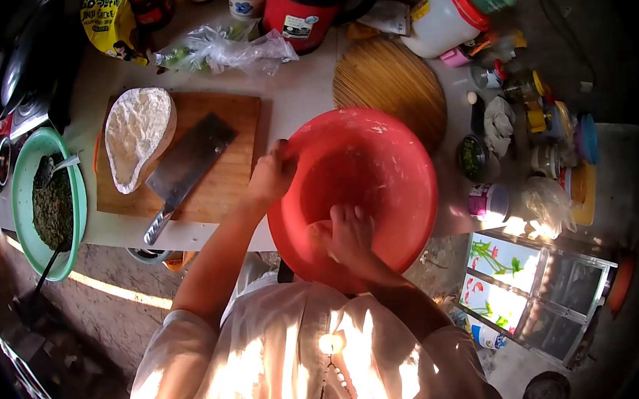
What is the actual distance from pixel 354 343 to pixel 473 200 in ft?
2.307

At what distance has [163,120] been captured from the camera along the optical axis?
1.129 feet

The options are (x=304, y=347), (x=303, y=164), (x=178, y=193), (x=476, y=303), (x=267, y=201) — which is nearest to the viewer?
(x=304, y=347)

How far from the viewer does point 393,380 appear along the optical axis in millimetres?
173

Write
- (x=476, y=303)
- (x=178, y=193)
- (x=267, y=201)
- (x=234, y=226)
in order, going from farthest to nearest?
1. (x=476, y=303)
2. (x=178, y=193)
3. (x=267, y=201)
4. (x=234, y=226)

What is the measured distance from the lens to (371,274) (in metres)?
0.381

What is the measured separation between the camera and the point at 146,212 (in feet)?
1.374

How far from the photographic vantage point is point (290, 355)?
190mm

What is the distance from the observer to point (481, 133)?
70.2cm

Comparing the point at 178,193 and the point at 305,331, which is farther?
the point at 178,193

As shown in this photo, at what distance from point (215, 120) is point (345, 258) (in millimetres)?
386

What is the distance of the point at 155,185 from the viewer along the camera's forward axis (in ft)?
1.334

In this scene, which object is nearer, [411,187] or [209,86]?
[209,86]

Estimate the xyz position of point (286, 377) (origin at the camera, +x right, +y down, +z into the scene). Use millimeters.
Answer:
(-30, 165, 167)

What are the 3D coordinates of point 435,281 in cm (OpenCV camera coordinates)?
(98.0, 68.7, 170.0)

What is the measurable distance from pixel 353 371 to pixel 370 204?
44.1 centimetres

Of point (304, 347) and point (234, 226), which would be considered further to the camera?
point (234, 226)

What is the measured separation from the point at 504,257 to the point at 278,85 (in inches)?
69.94

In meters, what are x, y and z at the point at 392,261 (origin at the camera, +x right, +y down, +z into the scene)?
(0.165, 0.138, 0.493)

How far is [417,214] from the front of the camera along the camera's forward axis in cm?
52.0

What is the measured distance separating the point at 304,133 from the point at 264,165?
0.096m

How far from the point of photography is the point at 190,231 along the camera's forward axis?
46.3 cm

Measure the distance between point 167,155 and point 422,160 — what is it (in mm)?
551
